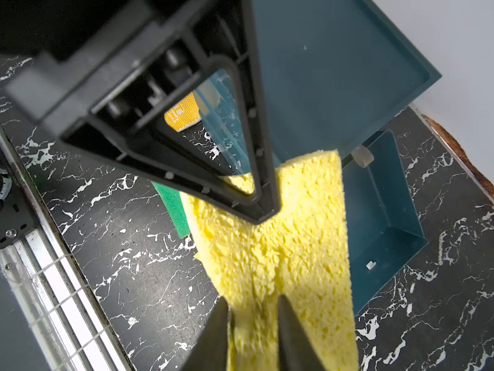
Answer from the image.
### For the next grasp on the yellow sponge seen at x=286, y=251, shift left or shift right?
right

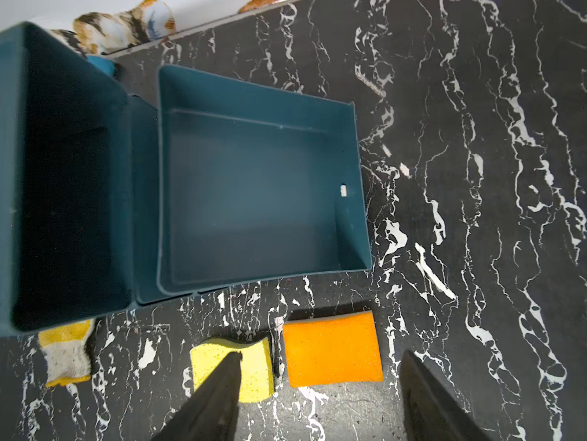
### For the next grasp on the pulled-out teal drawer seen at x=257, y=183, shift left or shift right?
left

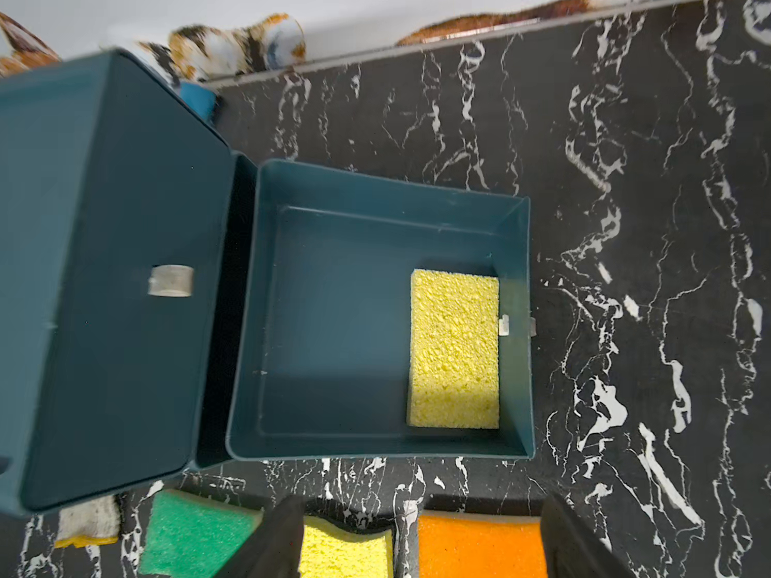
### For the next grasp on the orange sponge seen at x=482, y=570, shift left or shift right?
right

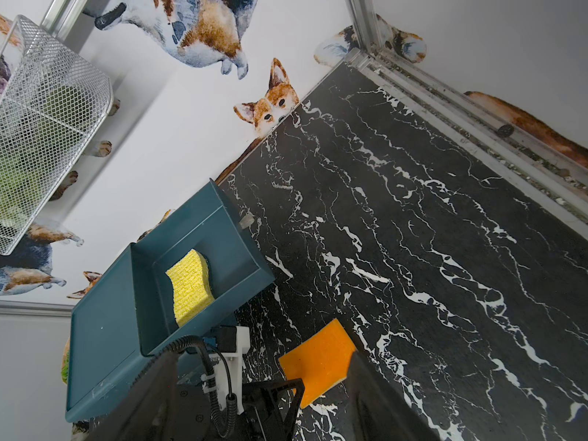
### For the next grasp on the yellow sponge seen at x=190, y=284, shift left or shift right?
left

